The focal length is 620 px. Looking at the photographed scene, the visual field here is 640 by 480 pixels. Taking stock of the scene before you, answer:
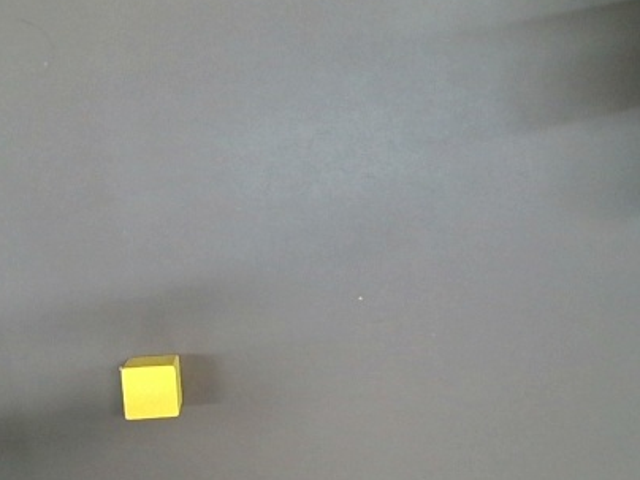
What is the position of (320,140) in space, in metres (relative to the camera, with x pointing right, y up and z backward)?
(0.000, 0.094, -0.591)

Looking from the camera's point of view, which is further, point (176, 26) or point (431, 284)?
point (431, 284)

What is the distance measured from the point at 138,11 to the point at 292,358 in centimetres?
35.8

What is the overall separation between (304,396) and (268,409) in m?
0.039

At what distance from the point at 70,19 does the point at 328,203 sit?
29.4cm

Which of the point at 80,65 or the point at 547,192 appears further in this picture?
the point at 547,192

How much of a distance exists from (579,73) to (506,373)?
295mm

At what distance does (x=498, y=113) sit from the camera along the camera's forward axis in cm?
60.6

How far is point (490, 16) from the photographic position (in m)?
0.601

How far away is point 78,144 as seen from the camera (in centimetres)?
56.8

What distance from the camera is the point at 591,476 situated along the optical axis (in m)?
0.636

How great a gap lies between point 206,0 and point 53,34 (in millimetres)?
146

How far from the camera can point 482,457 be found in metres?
0.624

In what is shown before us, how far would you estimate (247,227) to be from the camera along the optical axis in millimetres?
588

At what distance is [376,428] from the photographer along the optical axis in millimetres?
611

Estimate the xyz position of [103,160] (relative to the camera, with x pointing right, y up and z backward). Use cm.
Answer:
(-20.5, 7.5, -57.1)

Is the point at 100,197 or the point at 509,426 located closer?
the point at 100,197

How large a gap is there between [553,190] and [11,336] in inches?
21.48

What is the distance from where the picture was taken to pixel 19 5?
55.6 centimetres

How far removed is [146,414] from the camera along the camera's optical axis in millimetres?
544

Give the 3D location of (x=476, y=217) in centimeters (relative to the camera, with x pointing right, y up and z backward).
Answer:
(14.9, 2.0, -61.0)
